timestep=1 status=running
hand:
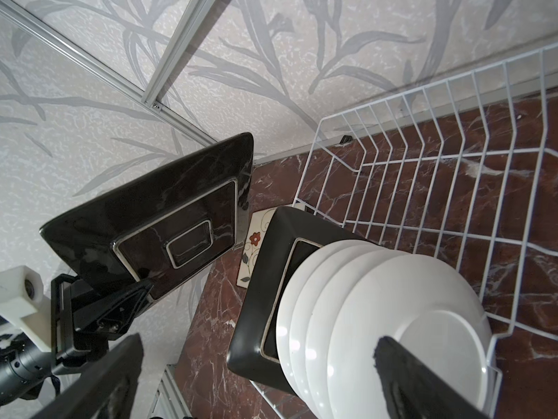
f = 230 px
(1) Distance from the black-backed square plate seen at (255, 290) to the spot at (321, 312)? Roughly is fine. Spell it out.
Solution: eight centimetres
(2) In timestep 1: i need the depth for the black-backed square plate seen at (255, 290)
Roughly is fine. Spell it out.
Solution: twenty-nine centimetres
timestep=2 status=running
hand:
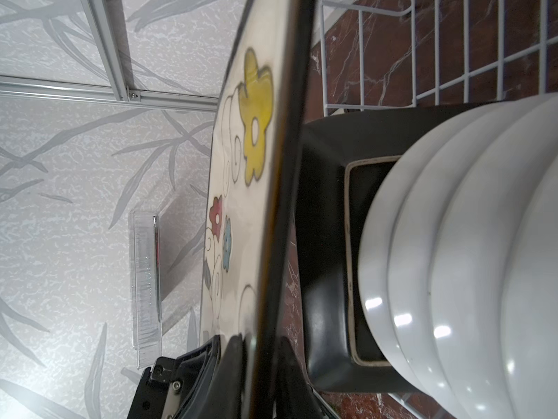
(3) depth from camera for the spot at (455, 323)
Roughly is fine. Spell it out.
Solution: twelve centimetres
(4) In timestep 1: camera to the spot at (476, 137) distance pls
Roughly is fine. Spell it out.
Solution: thirty-eight centimetres
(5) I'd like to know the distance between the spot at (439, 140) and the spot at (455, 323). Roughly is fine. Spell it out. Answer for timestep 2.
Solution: nine centimetres
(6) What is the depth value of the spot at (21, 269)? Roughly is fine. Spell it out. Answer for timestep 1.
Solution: eighteen centimetres
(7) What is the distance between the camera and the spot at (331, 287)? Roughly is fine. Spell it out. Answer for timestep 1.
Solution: twenty-five centimetres
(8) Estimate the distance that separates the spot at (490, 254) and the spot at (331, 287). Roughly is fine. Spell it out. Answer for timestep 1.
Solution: twenty-two centimetres
